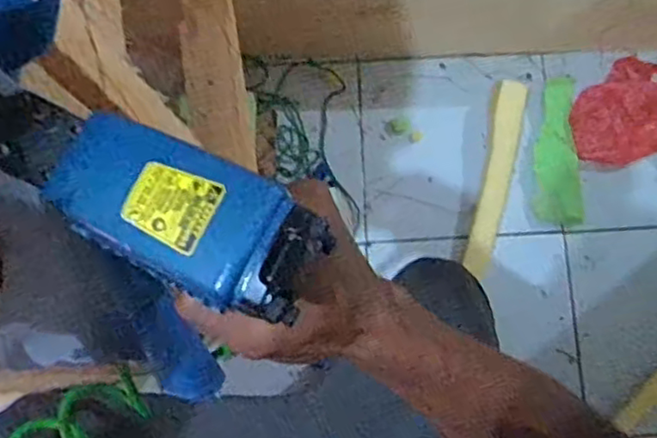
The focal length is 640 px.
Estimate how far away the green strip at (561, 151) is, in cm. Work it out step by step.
Edge pixels: (550, 78), (563, 228)
Real size ≈ 23.2 cm
Apparent size = √((563 - 550)² + (228 - 78)²) = 151 px
Depth = focal length · real size / apparent size = 640 · 23.2 / 151 = 98.3 cm
